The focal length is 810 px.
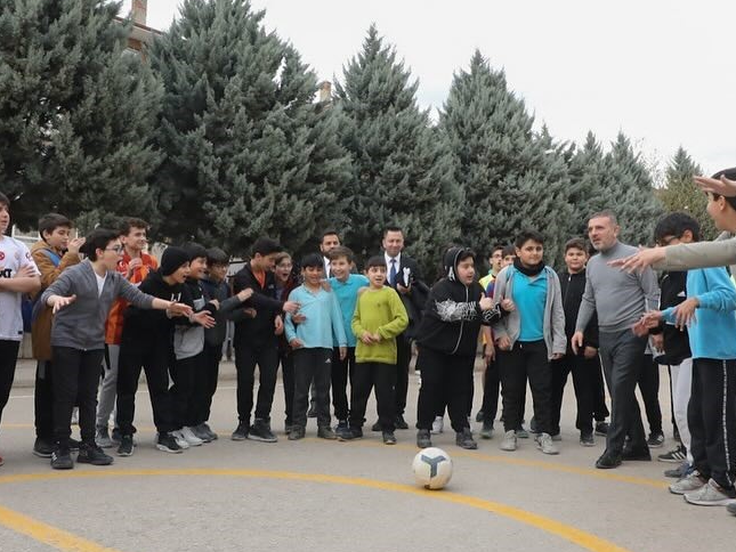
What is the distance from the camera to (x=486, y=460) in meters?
7.26

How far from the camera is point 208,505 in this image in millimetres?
4948

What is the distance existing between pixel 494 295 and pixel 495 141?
18.9 metres

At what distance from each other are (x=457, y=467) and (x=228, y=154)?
13351 mm

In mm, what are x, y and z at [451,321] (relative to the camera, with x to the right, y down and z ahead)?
(804, 444, 8113)

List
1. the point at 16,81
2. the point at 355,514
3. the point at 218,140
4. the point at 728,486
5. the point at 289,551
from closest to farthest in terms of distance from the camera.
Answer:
the point at 289,551 < the point at 355,514 < the point at 728,486 < the point at 16,81 < the point at 218,140

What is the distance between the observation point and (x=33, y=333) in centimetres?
672

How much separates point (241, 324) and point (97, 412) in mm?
1617

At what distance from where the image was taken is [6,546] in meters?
3.90

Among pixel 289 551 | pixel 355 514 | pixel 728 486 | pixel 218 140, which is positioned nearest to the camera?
pixel 289 551

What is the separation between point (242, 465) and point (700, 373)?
11.4 feet

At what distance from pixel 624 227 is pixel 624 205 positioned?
1.07 metres

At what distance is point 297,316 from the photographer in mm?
8138

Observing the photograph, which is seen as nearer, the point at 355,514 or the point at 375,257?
the point at 355,514

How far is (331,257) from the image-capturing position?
8793 mm

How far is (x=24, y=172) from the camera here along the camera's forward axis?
15720 mm

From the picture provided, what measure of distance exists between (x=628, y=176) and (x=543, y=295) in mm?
35293

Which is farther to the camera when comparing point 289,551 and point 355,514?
point 355,514

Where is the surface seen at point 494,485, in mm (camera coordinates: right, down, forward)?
(922, 1546, 6111)

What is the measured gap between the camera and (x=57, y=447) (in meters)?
6.09

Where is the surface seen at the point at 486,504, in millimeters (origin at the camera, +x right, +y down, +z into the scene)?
(768, 1501, 5425)

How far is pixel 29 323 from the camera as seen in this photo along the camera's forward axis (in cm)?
759
